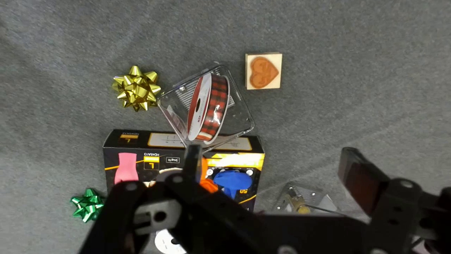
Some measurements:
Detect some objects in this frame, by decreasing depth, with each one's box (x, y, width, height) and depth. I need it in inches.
1. green gift bow: [71, 188, 33, 35], 18.1 in
2. clear plastic container: [157, 62, 98, 90], 16.9 in
3. wooden heart stamp: [250, 56, 29, 33], 14.8 in
4. plaid ribbon spool: [188, 73, 42, 71], 12.1 in

